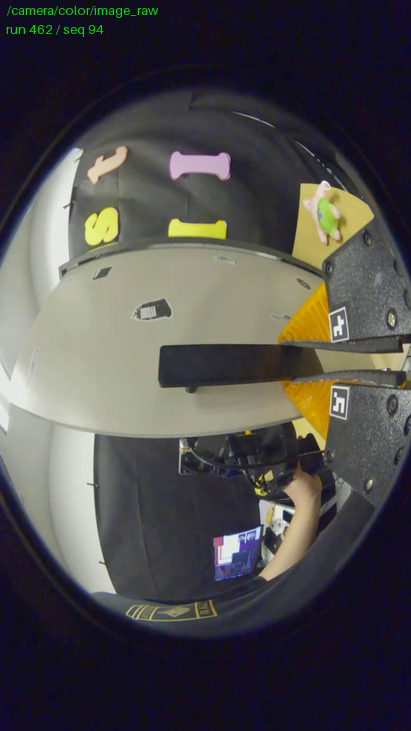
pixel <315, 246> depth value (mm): 469
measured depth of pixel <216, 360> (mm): 107
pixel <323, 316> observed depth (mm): 74
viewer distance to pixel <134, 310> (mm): 161
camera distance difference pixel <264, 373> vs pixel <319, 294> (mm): 33
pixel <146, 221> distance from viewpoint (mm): 574
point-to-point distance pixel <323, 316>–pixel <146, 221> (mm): 871
